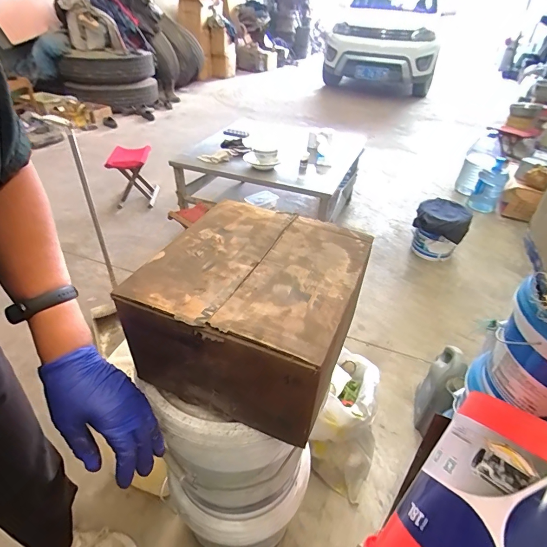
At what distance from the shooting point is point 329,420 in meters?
1.00

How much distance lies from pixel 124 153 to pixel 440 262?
78.90 inches

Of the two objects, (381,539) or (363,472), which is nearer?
(381,539)

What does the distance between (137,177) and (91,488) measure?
191.6cm

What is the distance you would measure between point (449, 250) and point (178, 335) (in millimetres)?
1839

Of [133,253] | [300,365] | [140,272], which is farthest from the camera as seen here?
[133,253]

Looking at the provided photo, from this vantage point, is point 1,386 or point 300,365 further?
point 1,386

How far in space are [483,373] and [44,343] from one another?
2.829 feet

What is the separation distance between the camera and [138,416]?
1.361ft

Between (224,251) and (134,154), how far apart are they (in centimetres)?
209.0

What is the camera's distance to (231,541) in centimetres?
69.4

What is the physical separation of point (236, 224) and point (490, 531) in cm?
53.7

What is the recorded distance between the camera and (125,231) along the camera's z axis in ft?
7.33

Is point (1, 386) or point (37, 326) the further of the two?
point (1, 386)

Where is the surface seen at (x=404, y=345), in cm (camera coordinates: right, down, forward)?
(55.7, 30.6, 153.4)

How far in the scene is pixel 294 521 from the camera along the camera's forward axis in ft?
3.31

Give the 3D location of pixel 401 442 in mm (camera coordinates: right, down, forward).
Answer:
(426, 562, 1198)

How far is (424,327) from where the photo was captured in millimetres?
1602

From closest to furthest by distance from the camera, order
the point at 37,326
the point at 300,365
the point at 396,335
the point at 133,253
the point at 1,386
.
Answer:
1. the point at 300,365
2. the point at 37,326
3. the point at 1,386
4. the point at 396,335
5. the point at 133,253

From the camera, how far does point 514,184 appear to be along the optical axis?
2.29 m

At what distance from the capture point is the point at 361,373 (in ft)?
3.88

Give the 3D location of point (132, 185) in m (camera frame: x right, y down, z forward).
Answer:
(-0.919, -0.572, 2.340)

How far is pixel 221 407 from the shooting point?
0.46 meters
